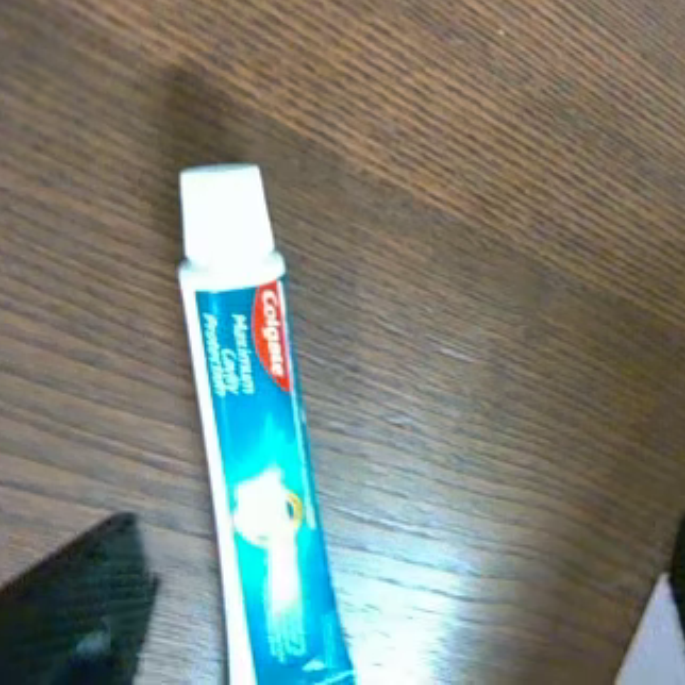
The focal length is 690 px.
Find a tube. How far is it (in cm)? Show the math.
Pixel: (247, 420)
Edge pixels: (202, 438), (305, 421)
Size in pixels = √((305 − 202)² + (438 − 421)²) = 104 px
True size ≈ 2.4 cm
Depth = focal length × true size ÷ size in pixels = 690 × 2.4 ÷ 104 = 15.9 cm
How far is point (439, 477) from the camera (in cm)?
19.1
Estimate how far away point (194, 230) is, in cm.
14.5
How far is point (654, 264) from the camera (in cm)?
20.0
